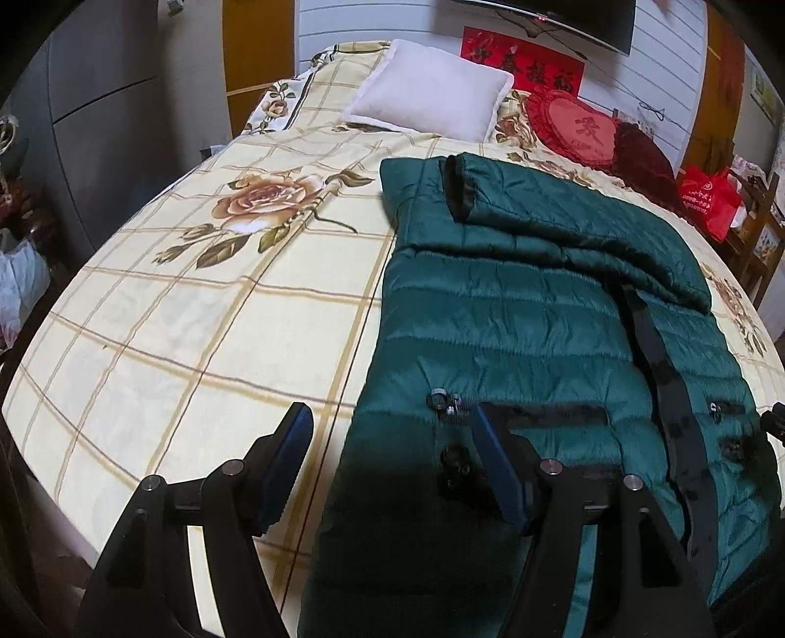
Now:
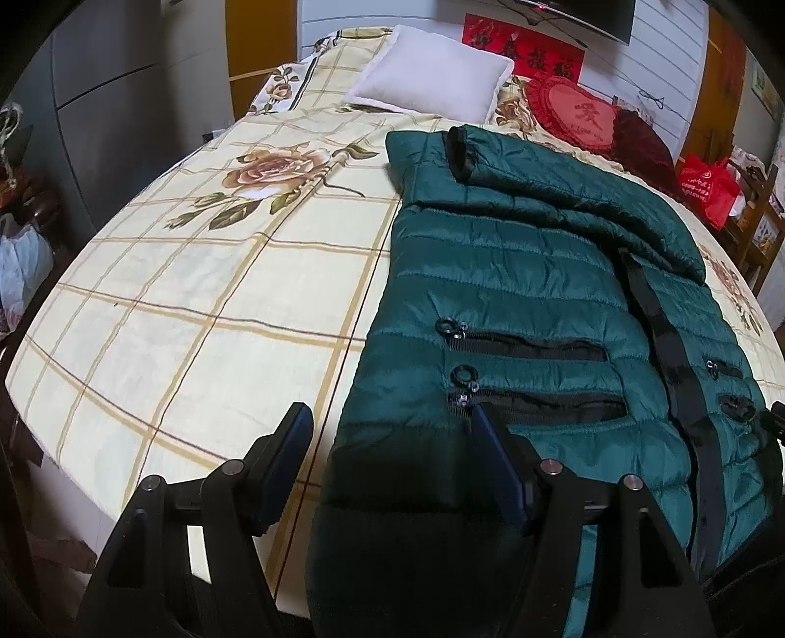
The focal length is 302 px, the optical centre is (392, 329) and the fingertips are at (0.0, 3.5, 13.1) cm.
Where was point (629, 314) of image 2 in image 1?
[633, 365]
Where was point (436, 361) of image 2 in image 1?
[426, 439]
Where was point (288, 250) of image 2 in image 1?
[275, 296]
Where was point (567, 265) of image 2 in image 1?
[570, 314]
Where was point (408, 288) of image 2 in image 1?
[399, 353]
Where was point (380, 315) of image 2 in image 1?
[369, 383]
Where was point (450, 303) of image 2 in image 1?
[443, 370]
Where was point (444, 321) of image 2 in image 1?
[436, 394]
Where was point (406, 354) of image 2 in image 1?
[395, 433]
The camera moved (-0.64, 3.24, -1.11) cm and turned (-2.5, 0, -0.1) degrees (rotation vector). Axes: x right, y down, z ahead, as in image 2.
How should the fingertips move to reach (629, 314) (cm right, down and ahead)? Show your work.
Match in image 1: (633, 365)
Lens distortion: too large to triangulate
Depth by eye ~ 18.4 cm
Right of the camera ~ 18.6 cm
Down from the camera ~ -1.2 cm
Offset = (right, down, depth) - fingertips = (18.6, -1.2, 18.4) - (0.0, 3.5, 13.1) = (18.6, -4.7, 5.3) cm
Between the fingers? no
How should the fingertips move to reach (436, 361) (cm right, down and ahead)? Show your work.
Match in image 1: (426, 439)
Lens distortion: too large to triangulate
Depth by eye ~ 15.6 cm
Right of the camera = (x - centre x) * depth / focal length = (436 - 392) * 15.6 / 302 = 2.3 cm
Down from the camera = (y - centre y) * depth / focal length = (361 - 329) * 15.6 / 302 = 1.7 cm
Offset = (right, down, depth) - fingertips = (2.3, 1.7, 15.6) - (0.0, 3.5, 13.1) = (2.3, -1.8, 2.5) cm
Between the fingers? no
